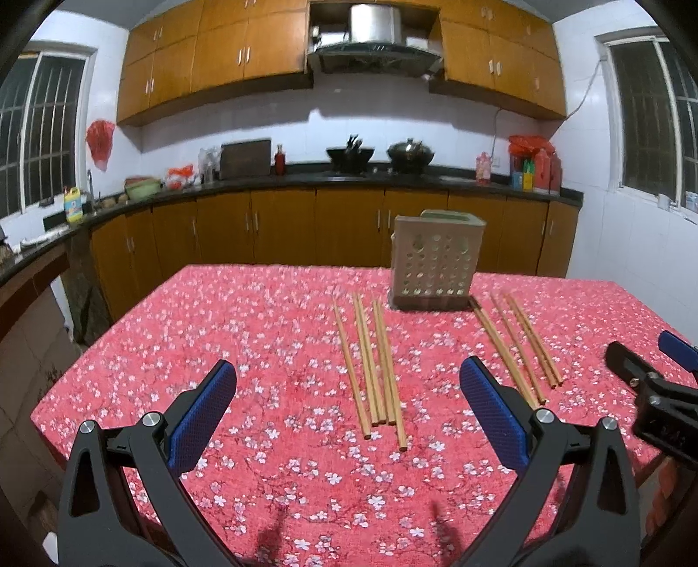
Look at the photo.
Find which of pixel (142, 391) and pixel (530, 140) lies farther from the camera.
[A] pixel (142, 391)
[B] pixel (530, 140)
[B] pixel (530, 140)
How far are pixel (530, 140) and pixel (268, 80) from each other?
[A] 2075 mm
[B] 8502 mm
[C] 17208 mm
[D] 4200 mm
[A] 2075 mm
Camera distance of pixel (268, 80)?
[A] 2870 mm
[B] 953 mm
[C] 1987 mm
[D] 1376 mm
[D] 1376 mm
which of pixel (340, 360) and pixel (161, 132) does the camera see from farther away
[A] pixel (340, 360)
[B] pixel (161, 132)
[B] pixel (161, 132)
